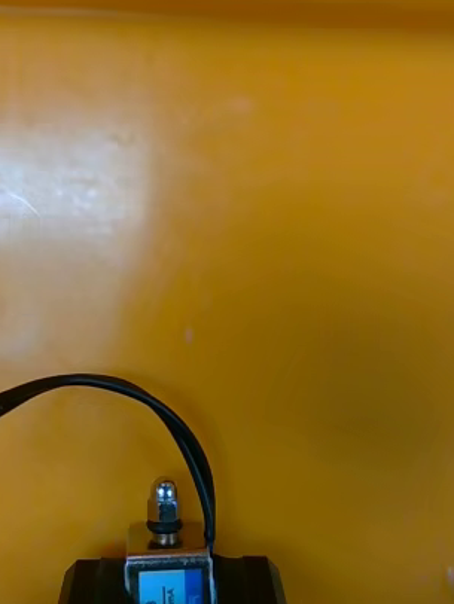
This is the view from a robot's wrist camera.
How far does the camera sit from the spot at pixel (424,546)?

Depth: 0.109 metres.

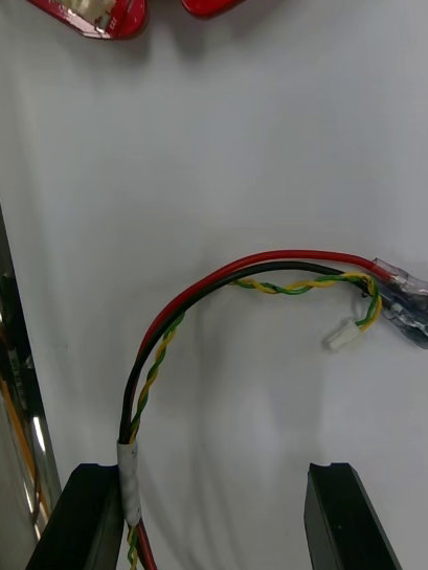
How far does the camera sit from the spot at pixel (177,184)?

Depth: 0.097 metres.

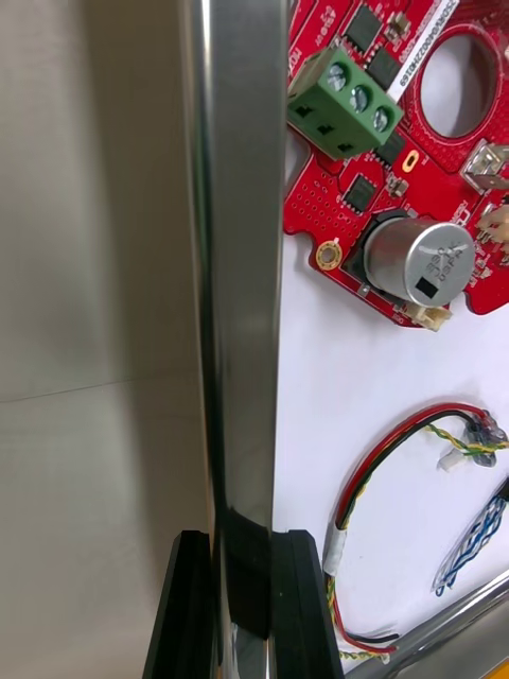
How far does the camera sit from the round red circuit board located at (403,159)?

Depth: 0.118 metres.

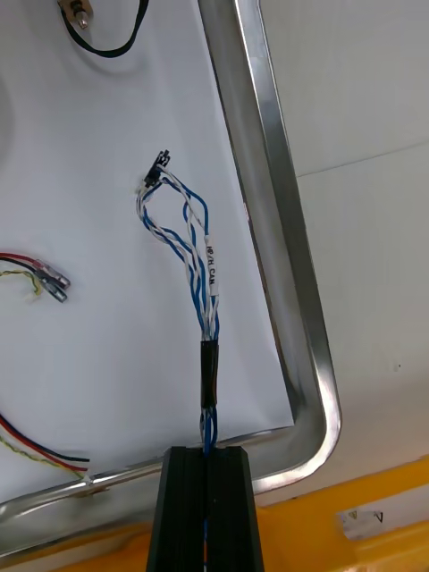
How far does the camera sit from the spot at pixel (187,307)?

Depth: 0.212 metres.

